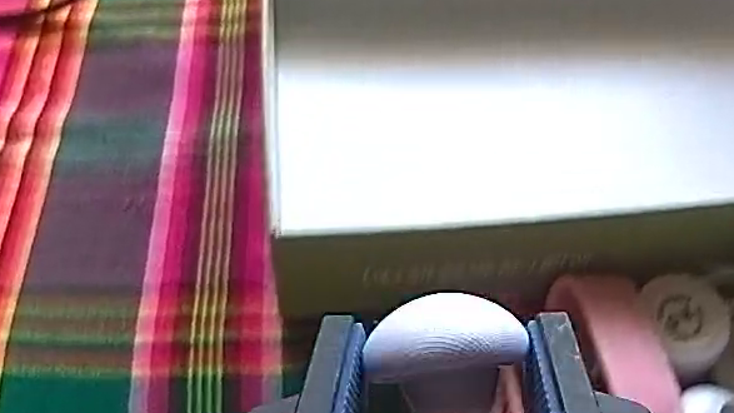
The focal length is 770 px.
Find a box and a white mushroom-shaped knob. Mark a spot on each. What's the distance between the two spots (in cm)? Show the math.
Box: pixel (500, 100), depth ≈ 25.7 cm
White mushroom-shaped knob: pixel (444, 349), depth ≈ 10.8 cm
Gap in the image plane ≈ 4.8 cm
Depth gap = 25.7 - 10.8 = 14.9 cm
Distance = √(gap in the image plane² + depth gap²) = √(4.8² + 14.9²) = 15.7 cm
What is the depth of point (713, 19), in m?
0.305
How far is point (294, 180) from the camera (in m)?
0.223
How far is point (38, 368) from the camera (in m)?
0.174
